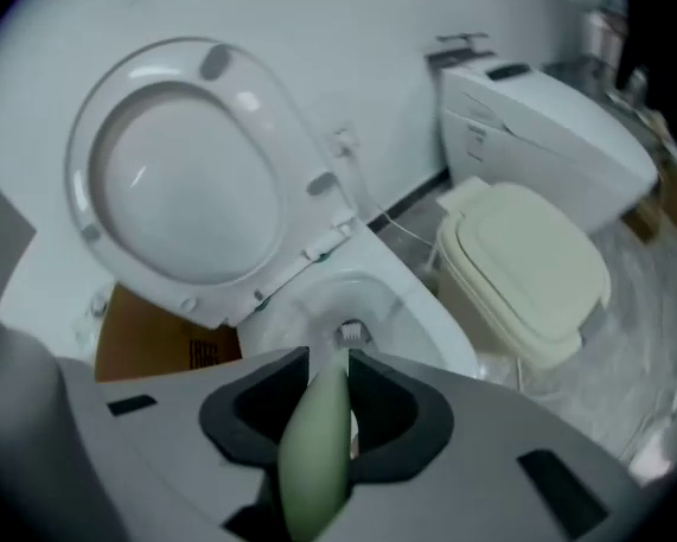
Which one's further back, the spot at pixel (352, 294) or the spot at pixel (274, 228)? the spot at pixel (352, 294)
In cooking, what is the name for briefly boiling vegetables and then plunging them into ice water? Blanching
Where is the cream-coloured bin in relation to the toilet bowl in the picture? Next to it, on the right
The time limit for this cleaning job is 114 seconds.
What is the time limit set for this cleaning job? 114 seconds
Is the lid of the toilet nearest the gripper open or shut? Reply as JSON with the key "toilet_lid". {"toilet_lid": "open"}
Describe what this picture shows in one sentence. A gripper holds something with a pale green handle in front of a white toilet, with a cream bin, a cardboard box and another white fixture nearby.
